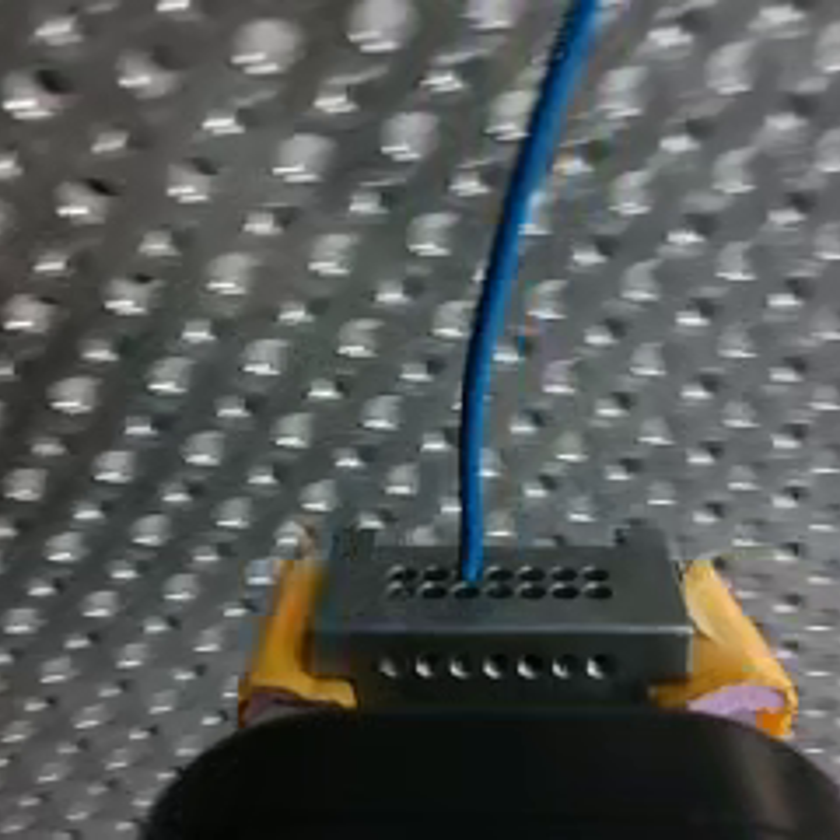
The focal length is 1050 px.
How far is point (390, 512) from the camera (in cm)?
24.8
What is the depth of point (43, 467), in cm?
22.8
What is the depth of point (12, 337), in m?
0.207
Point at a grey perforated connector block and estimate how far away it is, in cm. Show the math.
Location: (565, 631)
Endpoints: (313, 617), (687, 617)
Apparent span = 687 - 313 = 374 px
Actual span ≈ 4.0 cm
Depth = focal length * actual span / apparent span = 1050 * 4.0 / 374 = 11.2 cm
